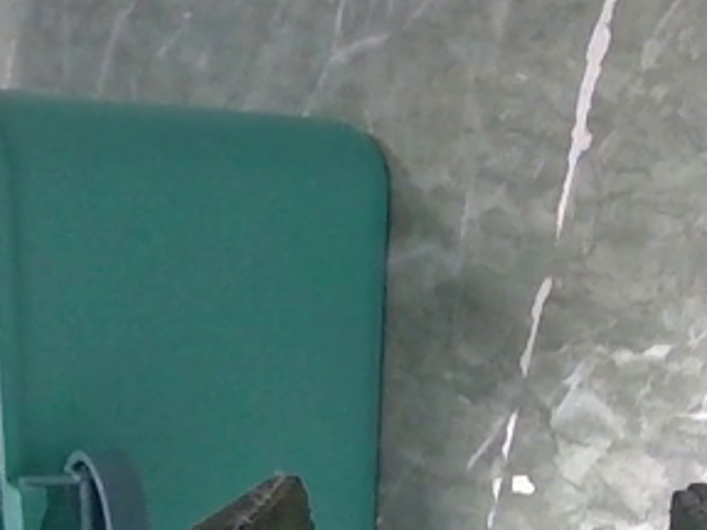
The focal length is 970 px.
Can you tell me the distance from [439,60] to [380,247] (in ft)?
0.204

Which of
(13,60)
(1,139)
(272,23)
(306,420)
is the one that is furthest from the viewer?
(13,60)

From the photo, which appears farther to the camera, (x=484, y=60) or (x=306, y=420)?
(x=306, y=420)

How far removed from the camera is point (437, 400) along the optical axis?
31.0 centimetres

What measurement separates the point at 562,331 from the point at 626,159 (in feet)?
0.169

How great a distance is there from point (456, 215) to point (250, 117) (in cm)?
6.6

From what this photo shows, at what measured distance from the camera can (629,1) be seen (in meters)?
0.244

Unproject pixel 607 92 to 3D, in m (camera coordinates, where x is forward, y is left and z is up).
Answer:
(0.251, -0.066, 0.045)

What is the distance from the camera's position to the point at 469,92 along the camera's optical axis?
0.291 metres

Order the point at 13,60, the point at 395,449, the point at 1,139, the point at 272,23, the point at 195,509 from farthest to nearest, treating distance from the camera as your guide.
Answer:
1. the point at 13,60
2. the point at 272,23
3. the point at 395,449
4. the point at 195,509
5. the point at 1,139

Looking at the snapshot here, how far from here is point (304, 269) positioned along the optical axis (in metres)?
0.300

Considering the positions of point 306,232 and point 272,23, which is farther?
point 272,23

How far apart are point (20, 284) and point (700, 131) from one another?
0.167 m

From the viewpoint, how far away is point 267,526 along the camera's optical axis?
0.124 m

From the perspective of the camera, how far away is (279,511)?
13.0 centimetres

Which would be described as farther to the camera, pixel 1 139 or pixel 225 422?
pixel 225 422

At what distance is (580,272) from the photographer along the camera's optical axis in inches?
10.28

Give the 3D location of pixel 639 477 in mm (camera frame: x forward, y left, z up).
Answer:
(248, -76, -57)

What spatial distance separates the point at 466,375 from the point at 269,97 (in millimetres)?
135

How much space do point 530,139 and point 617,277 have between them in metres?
0.048

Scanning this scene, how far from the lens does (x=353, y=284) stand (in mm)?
314

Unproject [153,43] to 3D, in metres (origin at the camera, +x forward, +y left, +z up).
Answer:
(0.433, 0.080, 0.090)

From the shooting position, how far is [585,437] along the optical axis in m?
0.262
